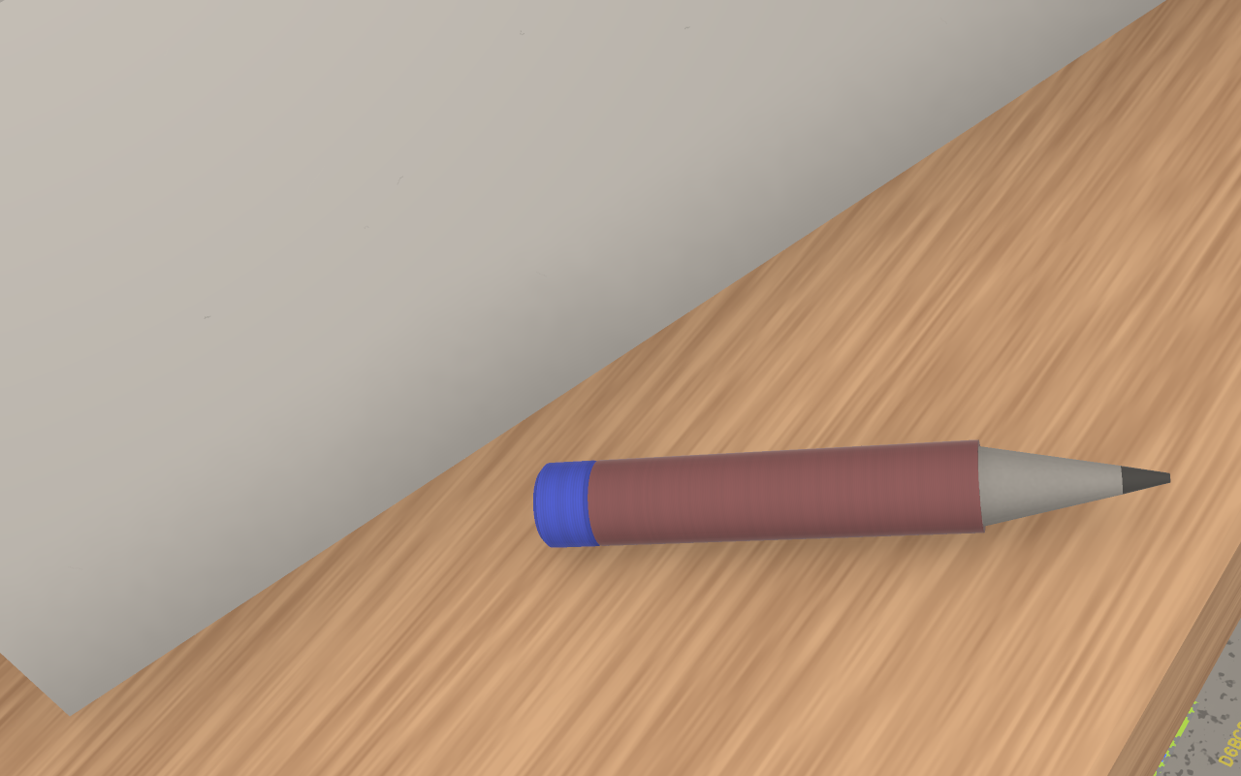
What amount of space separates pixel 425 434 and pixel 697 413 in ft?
0.172

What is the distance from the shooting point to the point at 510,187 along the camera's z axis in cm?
24.8

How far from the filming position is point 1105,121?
0.293m

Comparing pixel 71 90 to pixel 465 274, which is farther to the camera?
pixel 465 274

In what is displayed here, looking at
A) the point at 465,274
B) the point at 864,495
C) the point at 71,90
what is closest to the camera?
the point at 71,90

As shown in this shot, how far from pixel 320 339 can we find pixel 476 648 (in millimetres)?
60

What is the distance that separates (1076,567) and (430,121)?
12.8 cm

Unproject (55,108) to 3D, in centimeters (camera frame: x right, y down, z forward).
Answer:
(-8.0, -4.0, 19.9)

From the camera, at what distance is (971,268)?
275 mm

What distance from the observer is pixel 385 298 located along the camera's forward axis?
0.809ft

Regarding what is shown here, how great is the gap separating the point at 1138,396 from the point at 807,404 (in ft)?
0.192

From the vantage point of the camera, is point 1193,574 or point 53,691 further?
point 53,691

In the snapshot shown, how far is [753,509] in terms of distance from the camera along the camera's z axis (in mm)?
234

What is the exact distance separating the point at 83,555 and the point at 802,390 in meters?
0.133

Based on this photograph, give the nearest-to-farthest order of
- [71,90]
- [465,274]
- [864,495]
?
[71,90] < [864,495] < [465,274]

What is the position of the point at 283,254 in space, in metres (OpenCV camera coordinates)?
(-0.056, -0.022, 0.231)

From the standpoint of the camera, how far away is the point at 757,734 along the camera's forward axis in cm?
21.9

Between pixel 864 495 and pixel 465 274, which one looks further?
pixel 465 274

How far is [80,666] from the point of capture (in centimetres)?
25.5

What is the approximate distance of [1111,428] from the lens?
0.788 ft

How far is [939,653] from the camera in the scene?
0.220 m

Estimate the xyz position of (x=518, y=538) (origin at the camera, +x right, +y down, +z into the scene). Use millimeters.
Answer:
(-19, 28, 260)

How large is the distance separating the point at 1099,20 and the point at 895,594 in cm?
15.0
